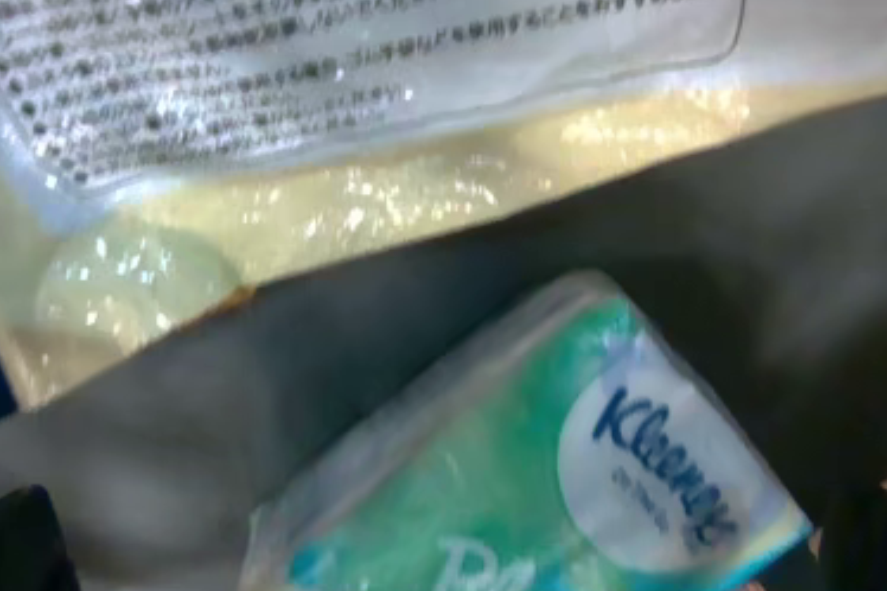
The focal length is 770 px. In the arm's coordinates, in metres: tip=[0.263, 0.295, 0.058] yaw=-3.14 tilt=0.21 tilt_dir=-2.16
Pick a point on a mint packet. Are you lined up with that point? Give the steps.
Mint packet: at (549, 504)
Spot straight below the gripper: (437, 498)
Offset right in the image ≈ 0.014 m
Offset up in the image ≈ 0.000 m
Image right, in the arm's axes = (cos(yaw), sin(yaw)) = (cos(-3.14), sin(-3.14)) = (-1.000, -0.002)
Image up, in the arm's axes = (-sin(yaw), cos(yaw)) = (0.002, -1.000)
Move = offset right × image right + offset up × image up = 0.014 × (-1.000, -0.002) + 0.000 × (0.002, -1.000) = (-0.014, 0.000) m
Target = tip + move = (0.263, 0.295) + (-0.014, 0.000) = (0.249, 0.295) m
Distance to move = √((-0.014)² + 0.000²) = 0.014 m
Lined up (within 0.02 m)? 0.014 < 0.02, so yes
